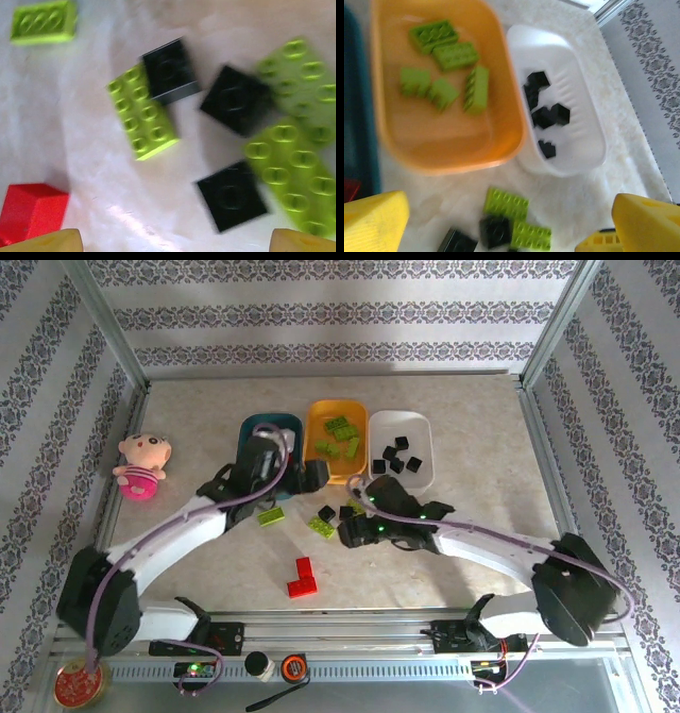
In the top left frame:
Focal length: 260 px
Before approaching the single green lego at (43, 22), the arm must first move 0.12 m left and 0.07 m up.
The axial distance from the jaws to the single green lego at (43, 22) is 0.18 m.
